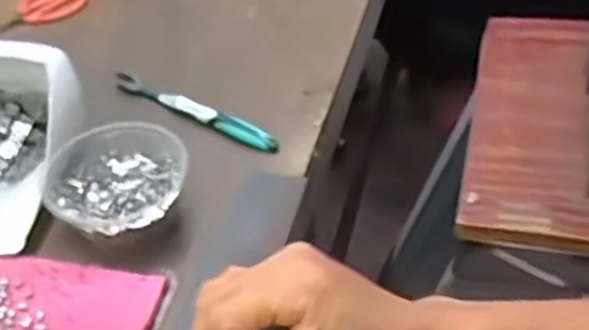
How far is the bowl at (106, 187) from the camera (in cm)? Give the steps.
Endpoints: (44, 177), (186, 177)
Real size ≈ 10.6 cm
Size in the image = 186 - 44 = 142 px
Focal length ≈ 710 px
Distance from the camera = focal length * real size / size in the image = 710 * 10.6 / 142 = 53.0 cm
